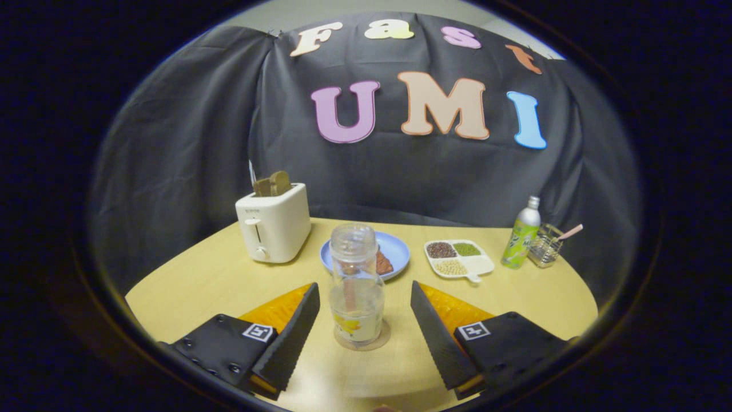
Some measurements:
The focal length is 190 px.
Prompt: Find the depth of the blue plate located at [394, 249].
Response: 42.9 cm

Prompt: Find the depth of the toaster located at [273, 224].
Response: 34.0 cm

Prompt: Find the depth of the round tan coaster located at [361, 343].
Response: 18.0 cm

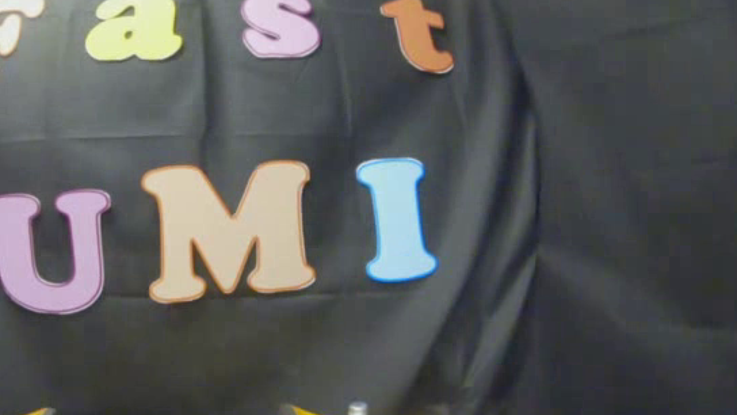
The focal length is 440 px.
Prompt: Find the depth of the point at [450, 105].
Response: 107.6 cm

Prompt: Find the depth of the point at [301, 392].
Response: 86.4 cm

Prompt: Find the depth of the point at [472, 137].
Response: 107.4 cm

